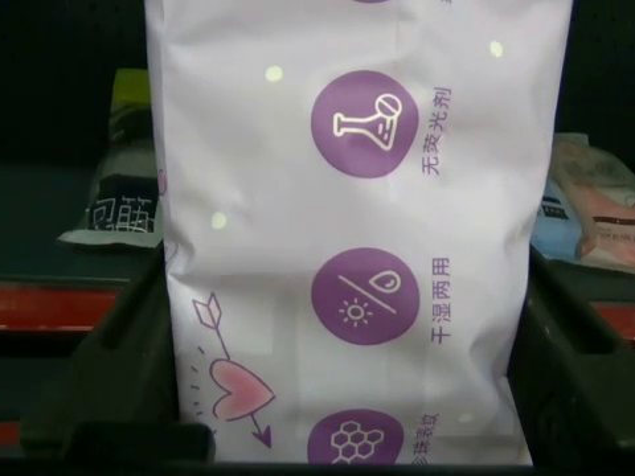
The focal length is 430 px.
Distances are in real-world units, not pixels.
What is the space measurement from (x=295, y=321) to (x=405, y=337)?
2.2 cm

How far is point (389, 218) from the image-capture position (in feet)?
0.266

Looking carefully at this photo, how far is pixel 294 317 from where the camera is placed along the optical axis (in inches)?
3.32

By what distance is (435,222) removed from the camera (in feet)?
0.270

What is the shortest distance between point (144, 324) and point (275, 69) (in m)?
0.055

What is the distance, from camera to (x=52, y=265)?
1.173 feet

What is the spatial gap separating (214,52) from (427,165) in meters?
0.044

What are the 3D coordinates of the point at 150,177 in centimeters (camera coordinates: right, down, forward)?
(-14.9, -5.3, 38.0)

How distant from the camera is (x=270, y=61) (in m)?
0.078

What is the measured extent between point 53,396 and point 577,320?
0.097 metres

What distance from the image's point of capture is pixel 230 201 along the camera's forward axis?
82 mm

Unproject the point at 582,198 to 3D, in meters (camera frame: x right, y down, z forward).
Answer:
(0.289, -0.043, 0.482)

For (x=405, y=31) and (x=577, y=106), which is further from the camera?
(x=577, y=106)

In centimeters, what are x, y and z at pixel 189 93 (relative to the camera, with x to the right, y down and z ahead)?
(-2.4, -2.7, 8.0)

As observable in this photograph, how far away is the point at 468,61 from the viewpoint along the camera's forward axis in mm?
81

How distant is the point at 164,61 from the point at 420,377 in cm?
7.8

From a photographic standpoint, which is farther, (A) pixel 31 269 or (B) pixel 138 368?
(A) pixel 31 269

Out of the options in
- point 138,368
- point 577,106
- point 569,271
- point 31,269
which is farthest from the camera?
point 577,106

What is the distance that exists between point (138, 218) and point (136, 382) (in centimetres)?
30.9

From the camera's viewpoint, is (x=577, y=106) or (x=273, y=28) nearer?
(x=273, y=28)

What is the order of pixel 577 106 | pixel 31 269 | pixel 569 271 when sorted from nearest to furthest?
pixel 31 269 < pixel 569 271 < pixel 577 106

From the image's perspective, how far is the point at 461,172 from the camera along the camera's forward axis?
8.3 centimetres

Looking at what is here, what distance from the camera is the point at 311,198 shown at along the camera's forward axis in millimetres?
81
